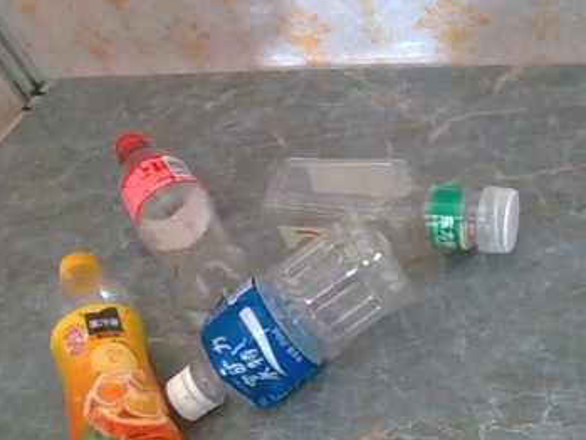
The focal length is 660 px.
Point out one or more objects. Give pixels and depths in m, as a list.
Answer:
- veined grey table [566,390]: 0.352 m

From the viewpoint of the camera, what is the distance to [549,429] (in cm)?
34.1

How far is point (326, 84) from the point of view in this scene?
620 mm

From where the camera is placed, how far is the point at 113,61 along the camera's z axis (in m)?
0.780

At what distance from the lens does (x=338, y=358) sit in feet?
1.347

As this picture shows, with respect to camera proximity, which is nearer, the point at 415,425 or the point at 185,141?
the point at 415,425

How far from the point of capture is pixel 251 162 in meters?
0.575

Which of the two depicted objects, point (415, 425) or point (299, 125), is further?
point (299, 125)

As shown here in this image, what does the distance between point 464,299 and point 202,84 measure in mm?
396

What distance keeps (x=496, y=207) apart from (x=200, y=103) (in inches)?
14.41

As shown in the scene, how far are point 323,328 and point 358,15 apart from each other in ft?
1.081

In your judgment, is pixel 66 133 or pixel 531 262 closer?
pixel 531 262

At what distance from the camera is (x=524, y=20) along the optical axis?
0.529 metres

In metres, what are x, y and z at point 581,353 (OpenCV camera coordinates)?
(0.159, 0.074, 0.364)

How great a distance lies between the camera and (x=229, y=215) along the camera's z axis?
1.761 feet

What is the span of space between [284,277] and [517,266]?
0.151 meters

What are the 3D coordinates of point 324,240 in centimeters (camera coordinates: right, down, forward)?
(1.8, 1.2, 37.9)

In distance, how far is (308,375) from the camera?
0.387 meters
